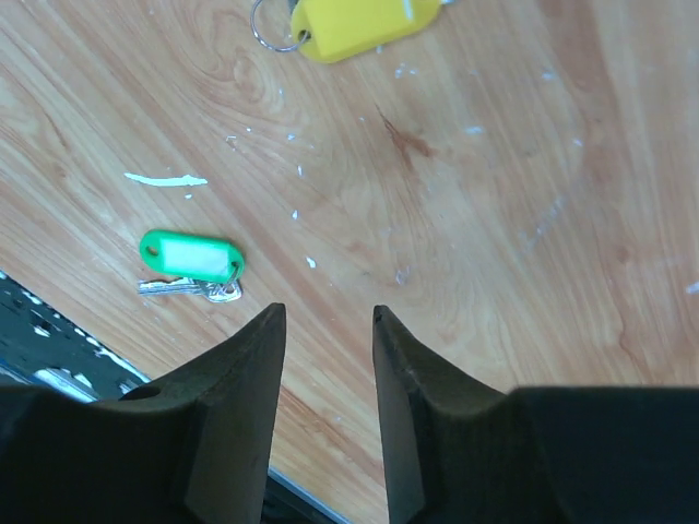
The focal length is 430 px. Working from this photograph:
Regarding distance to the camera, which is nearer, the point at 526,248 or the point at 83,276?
the point at 526,248

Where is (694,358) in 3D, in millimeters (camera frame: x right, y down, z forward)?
(189, 54, 228)

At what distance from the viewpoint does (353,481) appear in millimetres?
329

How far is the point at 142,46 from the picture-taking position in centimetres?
14.5

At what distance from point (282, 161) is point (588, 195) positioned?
12.5 cm

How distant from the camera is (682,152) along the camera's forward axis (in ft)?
0.524

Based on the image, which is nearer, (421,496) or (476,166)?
(421,496)

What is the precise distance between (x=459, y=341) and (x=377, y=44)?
0.504 feet

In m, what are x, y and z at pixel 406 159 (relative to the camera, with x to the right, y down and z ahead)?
(0.024, -0.039, 0.166)

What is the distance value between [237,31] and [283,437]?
251 mm

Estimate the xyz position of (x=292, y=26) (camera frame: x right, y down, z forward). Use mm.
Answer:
(-18, -75, 137)

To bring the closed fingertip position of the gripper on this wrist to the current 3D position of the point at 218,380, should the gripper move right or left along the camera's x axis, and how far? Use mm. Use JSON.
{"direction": "left", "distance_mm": 18}

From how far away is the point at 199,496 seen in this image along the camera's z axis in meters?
0.066

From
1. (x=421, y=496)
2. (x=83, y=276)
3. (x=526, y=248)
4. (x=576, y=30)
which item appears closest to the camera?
(x=421, y=496)

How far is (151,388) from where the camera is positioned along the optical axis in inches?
2.99

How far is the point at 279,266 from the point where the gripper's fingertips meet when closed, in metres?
0.061

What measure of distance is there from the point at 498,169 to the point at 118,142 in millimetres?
151

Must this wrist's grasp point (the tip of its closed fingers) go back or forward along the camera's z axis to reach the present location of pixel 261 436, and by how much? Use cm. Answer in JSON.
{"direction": "back", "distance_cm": 4.2}

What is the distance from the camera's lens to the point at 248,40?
143mm

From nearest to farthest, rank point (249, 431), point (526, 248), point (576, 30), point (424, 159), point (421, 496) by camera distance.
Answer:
point (421, 496), point (249, 431), point (576, 30), point (424, 159), point (526, 248)

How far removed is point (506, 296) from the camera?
20.7cm

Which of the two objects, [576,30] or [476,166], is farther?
[476,166]

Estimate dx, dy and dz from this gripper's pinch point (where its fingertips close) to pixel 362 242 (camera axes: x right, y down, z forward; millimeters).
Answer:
(14, -27, 42)

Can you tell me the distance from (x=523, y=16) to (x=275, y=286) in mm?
149

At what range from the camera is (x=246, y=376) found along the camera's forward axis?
0.293ft

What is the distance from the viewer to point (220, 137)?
0.538 ft

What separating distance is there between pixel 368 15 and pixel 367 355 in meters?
0.167
